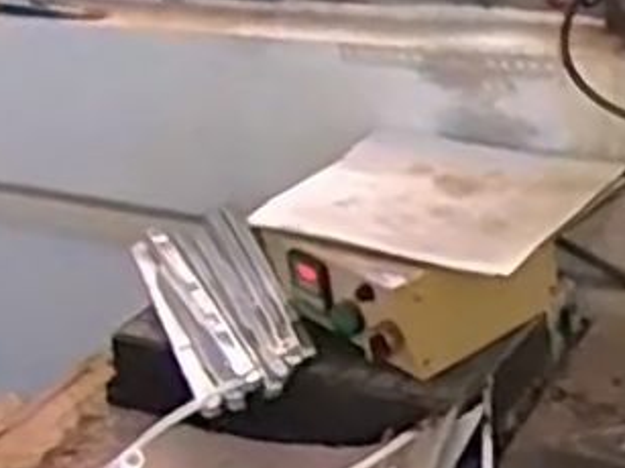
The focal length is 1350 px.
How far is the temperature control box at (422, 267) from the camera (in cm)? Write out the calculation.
Opposite edges: (250, 214), (578, 211)
Actual span ≈ 27.2 cm
Span in pixels = sqrt((578 - 250)^2 + (214 - 211)^2) = 328 px
Distance = focal length * actual span / span in pixels = 1350 * 27.2 / 328 = 112.0 cm
